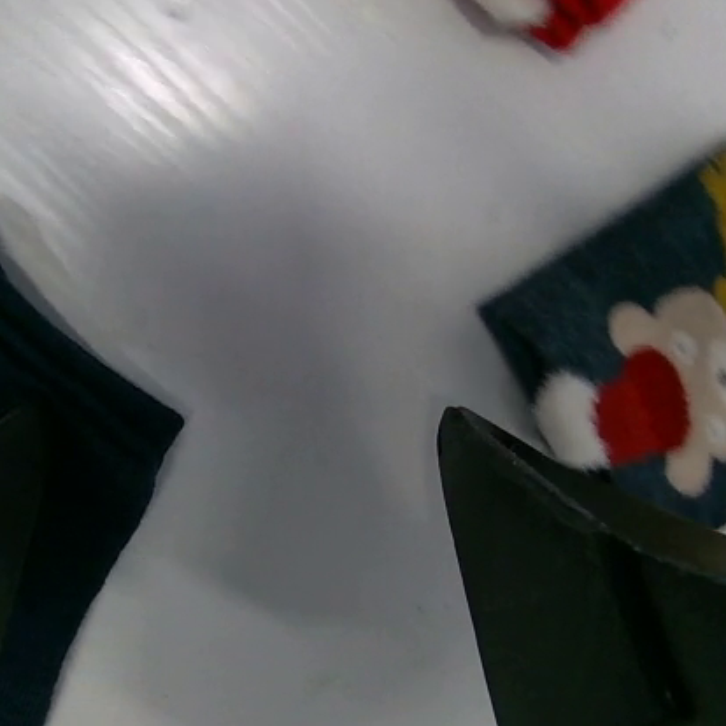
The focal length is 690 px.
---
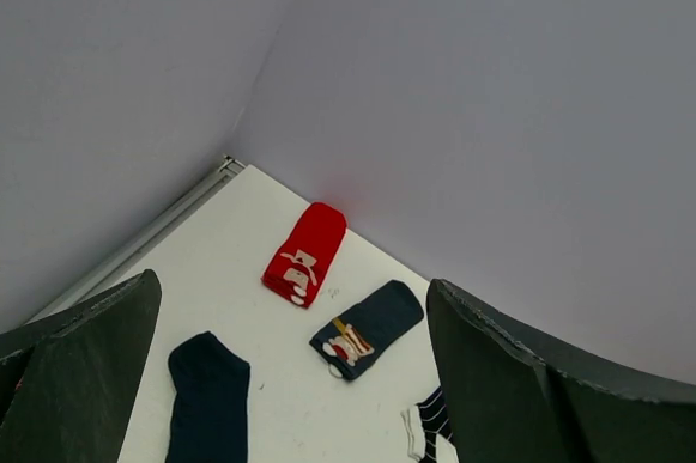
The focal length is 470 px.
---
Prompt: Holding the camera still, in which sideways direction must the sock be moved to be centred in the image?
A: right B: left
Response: A

